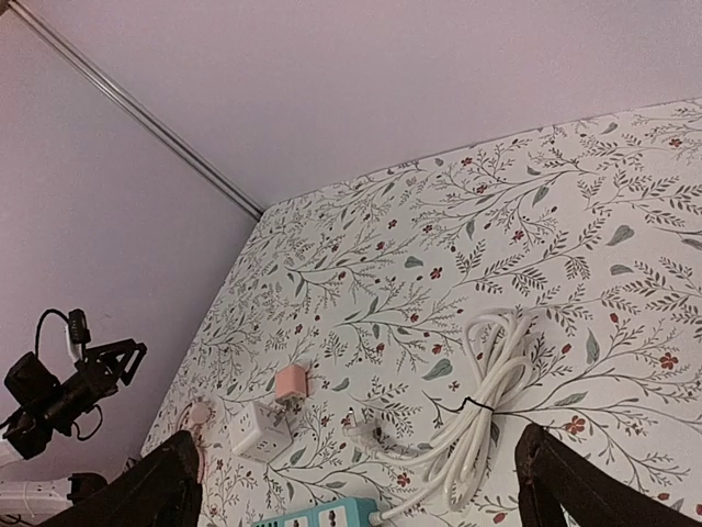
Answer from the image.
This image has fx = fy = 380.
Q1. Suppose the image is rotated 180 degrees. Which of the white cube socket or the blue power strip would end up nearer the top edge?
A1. The blue power strip.

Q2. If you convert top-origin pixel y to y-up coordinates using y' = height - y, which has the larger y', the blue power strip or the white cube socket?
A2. The white cube socket.

